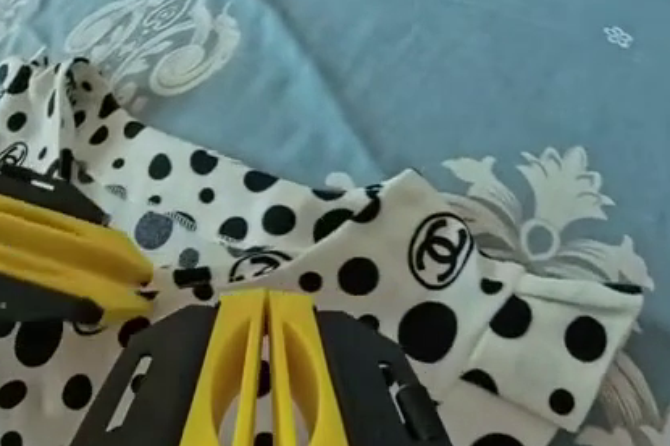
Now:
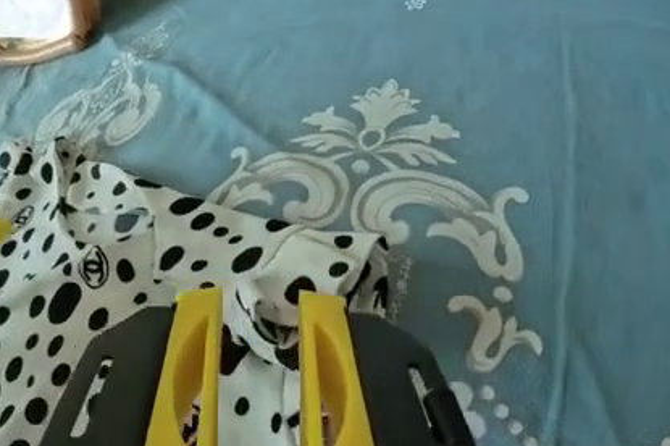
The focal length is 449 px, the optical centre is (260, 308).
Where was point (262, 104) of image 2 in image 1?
[386, 109]
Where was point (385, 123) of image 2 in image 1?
[561, 221]
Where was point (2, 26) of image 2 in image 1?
out of view
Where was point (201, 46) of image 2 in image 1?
out of view
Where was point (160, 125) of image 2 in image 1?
[231, 84]
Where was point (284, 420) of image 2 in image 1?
out of view
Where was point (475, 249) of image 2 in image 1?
out of view
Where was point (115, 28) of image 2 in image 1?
out of view
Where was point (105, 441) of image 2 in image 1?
on the gripper
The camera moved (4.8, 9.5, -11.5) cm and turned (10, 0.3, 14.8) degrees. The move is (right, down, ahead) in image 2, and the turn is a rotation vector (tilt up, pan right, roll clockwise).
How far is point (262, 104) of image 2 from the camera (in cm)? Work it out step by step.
In image 1: (386, 109)
Lens distortion: too large to triangulate
Estimated depth ≈ 39.4 cm
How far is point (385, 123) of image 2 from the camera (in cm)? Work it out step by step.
In image 1: (561, 221)
Lens distortion: too large to triangulate
Estimated depth ≈ 32.9 cm
